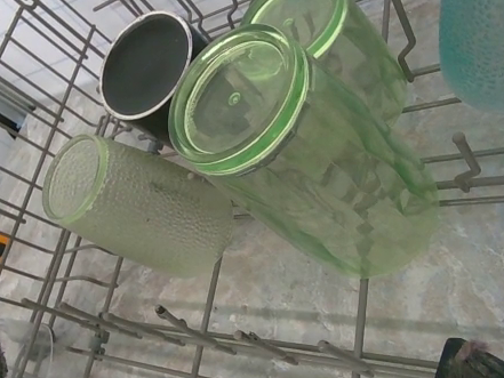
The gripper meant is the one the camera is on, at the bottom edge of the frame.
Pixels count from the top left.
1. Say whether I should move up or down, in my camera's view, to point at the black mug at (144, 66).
In this camera frame, the fingers aim at the black mug at (144, 66) once they move up.
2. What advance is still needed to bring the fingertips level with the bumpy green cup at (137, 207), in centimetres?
The bumpy green cup at (137, 207) lies ahead of the gripper tips, along the gripper axis, by 16.7 centimeters.
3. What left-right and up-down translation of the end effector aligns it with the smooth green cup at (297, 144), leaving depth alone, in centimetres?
The sideways and vertical offset from the gripper's axis to the smooth green cup at (297, 144) is 2.8 centimeters to the right and 2.2 centimeters up.
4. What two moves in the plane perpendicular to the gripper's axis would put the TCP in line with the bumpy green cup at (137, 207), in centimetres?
To center the bumpy green cup at (137, 207) on the tool axis, the gripper moves 4.7 centimeters to the left and 4.6 centimeters down.
